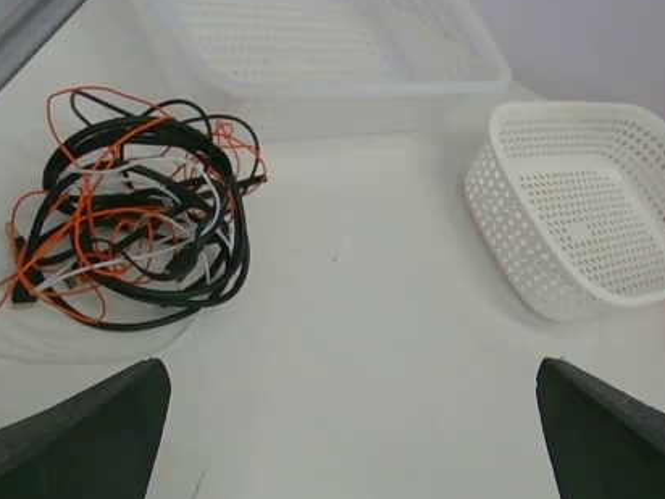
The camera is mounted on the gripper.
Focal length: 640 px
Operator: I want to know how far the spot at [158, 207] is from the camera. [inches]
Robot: 17.4 inches
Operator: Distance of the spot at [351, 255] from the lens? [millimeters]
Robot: 558 millimeters
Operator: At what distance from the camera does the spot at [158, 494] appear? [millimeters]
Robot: 387 millimeters
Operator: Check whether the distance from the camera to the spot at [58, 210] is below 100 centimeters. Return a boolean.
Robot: True
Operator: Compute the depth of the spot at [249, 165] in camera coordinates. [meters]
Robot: 0.564 meters
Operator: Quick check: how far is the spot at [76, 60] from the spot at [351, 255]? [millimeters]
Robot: 283 millimeters
